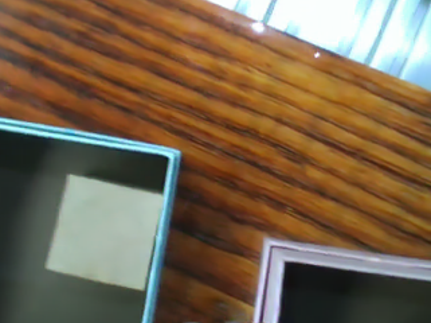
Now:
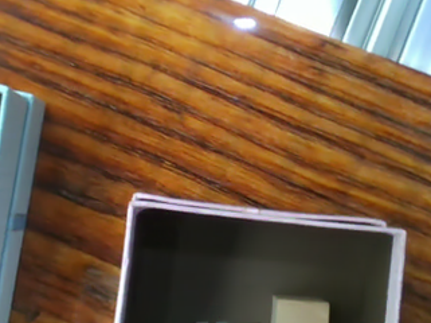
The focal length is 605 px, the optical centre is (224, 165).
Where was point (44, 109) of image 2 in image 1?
[181, 159]
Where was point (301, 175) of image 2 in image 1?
[411, 223]
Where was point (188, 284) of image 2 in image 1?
[309, 320]
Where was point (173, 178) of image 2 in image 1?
[294, 222]
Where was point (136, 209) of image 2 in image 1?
[282, 262]
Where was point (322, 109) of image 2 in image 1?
out of view
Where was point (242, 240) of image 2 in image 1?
[358, 281]
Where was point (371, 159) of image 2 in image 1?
out of view
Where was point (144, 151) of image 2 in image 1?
[268, 197]
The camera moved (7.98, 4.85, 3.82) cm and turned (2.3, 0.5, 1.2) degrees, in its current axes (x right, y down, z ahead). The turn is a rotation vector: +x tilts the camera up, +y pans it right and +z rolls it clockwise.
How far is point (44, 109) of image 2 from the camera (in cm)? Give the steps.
Same point in image 1: (181, 159)
Lens distortion: small
Without the rotation = (181, 159) rotated by (-2.3, -0.5, -1.2) degrees = (176, 184)
Parallax in x = 176 - 44 = 132 px
Pixels from centre = 176 - 224 = -48 px
Depth = (focal length * move right - pixels from centre * move ahead) / parallax = (605 * 7.98 - (-48) * 3.82) / 132 = (4827.9 - (-183.36)) / 132 = 5011.26 / 132 = 38.0 cm
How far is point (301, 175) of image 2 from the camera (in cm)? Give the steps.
Same point in image 1: (411, 223)
Lens distortion: small
Without the rotation = (411, 223) rotated by (-2.3, -0.5, -1.2) degrees = (407, 244)
Parallax in x = 407 - 301 = 106 px
Pixels from centre = 407 - 224 = 183 px
Depth = (focal length * move right - pixels from centre * move ahead) / parallax = (605 * 7.98 - 183 * 3.82) / 106 = (4827.9 - 699.06) / 106 = 4128.84 / 106 = 39.0 cm
